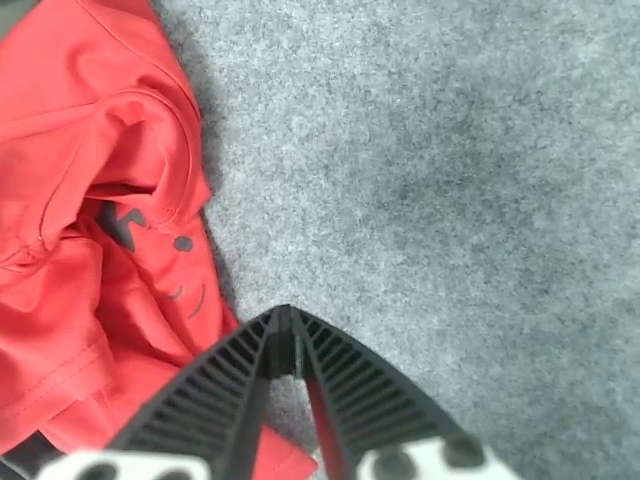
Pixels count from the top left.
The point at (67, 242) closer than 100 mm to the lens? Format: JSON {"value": false}
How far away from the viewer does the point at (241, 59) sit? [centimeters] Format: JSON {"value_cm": 23.8}
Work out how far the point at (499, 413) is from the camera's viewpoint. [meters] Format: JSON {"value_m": 0.211}
